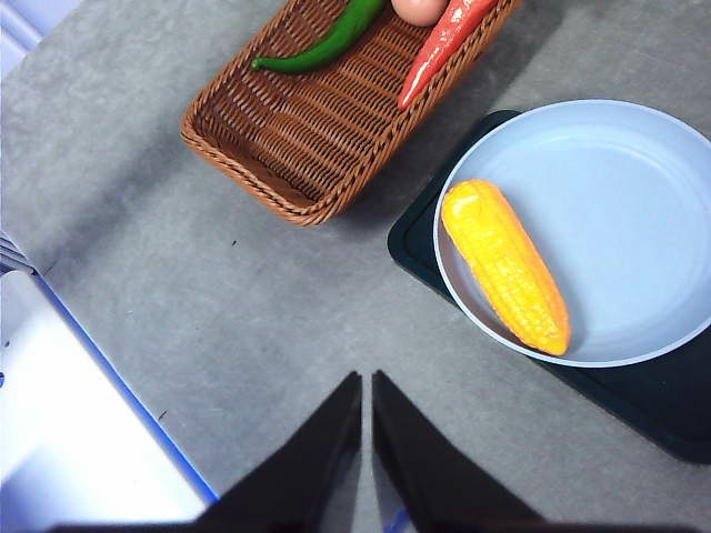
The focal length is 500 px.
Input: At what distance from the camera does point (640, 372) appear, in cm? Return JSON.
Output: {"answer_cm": 31.9}
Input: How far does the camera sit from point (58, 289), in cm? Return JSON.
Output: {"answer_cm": 49.8}
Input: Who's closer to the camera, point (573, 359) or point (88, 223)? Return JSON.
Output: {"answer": "point (573, 359)"}
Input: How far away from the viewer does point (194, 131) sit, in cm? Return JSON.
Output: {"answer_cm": 44.5}
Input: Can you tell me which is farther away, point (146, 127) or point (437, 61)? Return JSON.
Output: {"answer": "point (146, 127)"}
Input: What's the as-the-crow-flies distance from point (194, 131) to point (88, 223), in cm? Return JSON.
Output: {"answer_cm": 17.4}
